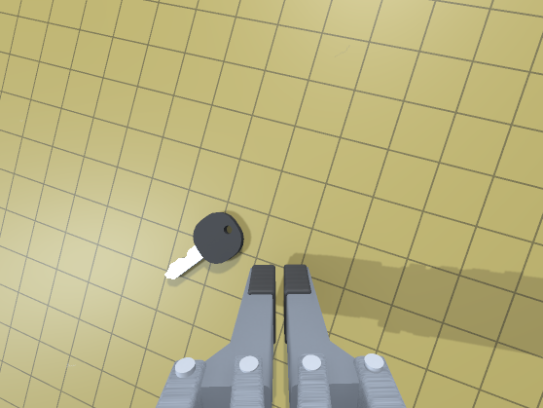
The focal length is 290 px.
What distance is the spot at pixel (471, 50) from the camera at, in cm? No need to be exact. That's 11 centimeters.
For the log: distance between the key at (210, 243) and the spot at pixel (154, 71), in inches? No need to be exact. Around 4 inches, point to point.
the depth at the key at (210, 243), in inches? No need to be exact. Around 5 inches.
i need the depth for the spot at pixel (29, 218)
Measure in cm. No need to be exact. That's 16 centimeters.
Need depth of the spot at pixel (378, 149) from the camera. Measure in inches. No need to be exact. 5 inches from the camera.
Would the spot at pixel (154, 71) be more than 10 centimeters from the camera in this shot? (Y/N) Y.
